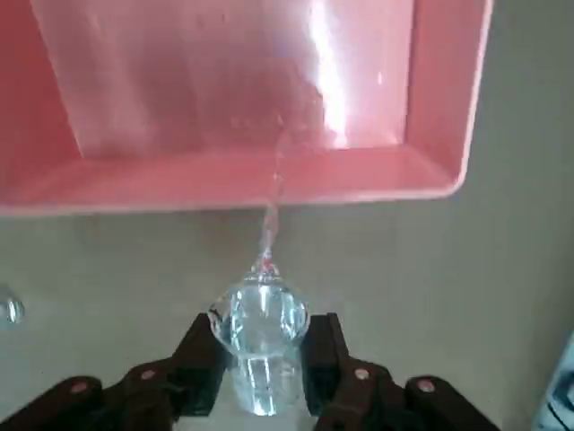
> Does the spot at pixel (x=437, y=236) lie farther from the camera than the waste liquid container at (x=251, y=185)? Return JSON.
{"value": true}
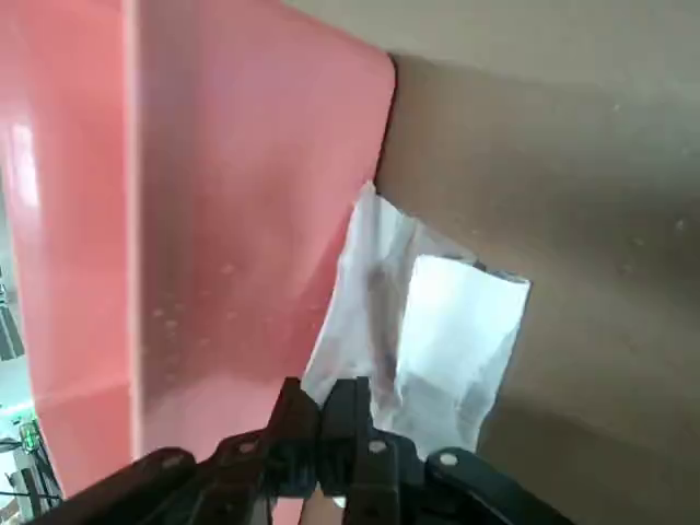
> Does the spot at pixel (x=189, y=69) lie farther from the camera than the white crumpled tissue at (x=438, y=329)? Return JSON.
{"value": false}
